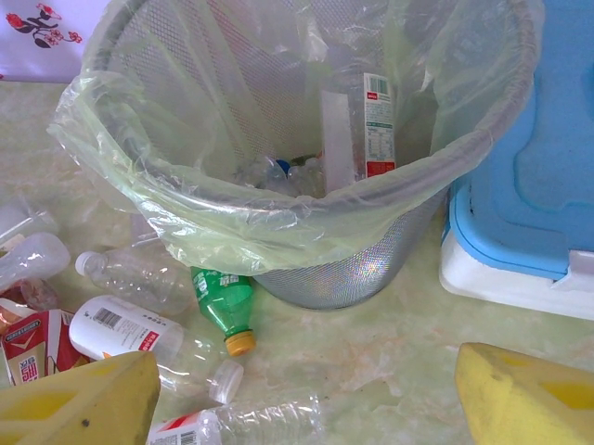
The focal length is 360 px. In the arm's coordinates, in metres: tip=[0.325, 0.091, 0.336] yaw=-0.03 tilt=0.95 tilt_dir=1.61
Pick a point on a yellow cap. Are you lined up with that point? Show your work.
Yellow cap: pixel (239, 343)
Going straight down, the gripper lands at: (340, 408)
Offset right in the image ≈ -0.099 m
Offset up in the image ≈ 0.061 m
Image right, in the arm's axes = (cos(yaw), sin(yaw)) = (cos(-0.03), sin(-0.03)) = (1.000, -0.030)
Image up, in the arm's axes = (-sin(yaw), cos(yaw)) = (0.030, 1.000)
Move = offset right × image right + offset up × image up = -0.099 × (1.000, -0.030) + 0.061 × (0.030, 1.000) = (-0.097, 0.064) m
Goal = tip + move = (0.325, 0.091) + (-0.097, 0.064) = (0.228, 0.155) m
Length of the move = √((-0.097)² + 0.064²) = 0.116 m
Lined up (within 0.02 m)? 0.116 ≥ 0.02, so no
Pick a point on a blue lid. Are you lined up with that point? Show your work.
Blue lid: pixel (522, 209)
Going straight down, the gripper lands at: (340, 408)
Offset right in the image ≈ 0.145 m
Offset up in the image ≈ 0.118 m
Image right, in the arm's axes = (cos(yaw), sin(yaw)) = (cos(-0.03), sin(-0.03)) = (1.000, -0.030)
Image up, in the arm's axes = (-sin(yaw), cos(yaw)) = (0.030, 1.000)
Move = offset right × image right + offset up × image up = 0.145 × (1.000, -0.030) + 0.118 × (0.030, 1.000) = (0.149, 0.114) m
Goal = tip + move = (0.325, 0.091) + (0.149, 0.114) = (0.474, 0.205) m
Length of the move = √(0.149² + 0.114²) = 0.188 m
Lined up (within 0.02 m)? 0.188 ≥ 0.02, so no
